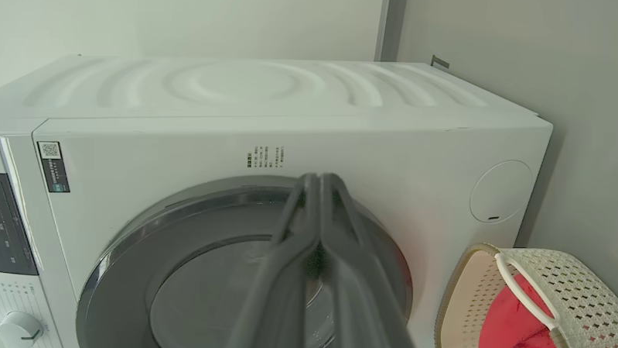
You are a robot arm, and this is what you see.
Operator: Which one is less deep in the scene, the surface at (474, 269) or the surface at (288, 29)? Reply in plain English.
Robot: The nearer one is the surface at (474, 269).
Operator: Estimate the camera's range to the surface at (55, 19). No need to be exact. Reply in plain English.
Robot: Close to 82 cm.
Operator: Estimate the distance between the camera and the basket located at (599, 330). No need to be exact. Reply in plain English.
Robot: 39 cm from the camera.
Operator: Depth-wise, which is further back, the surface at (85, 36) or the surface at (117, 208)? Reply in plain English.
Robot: The surface at (85, 36) is the farther one.
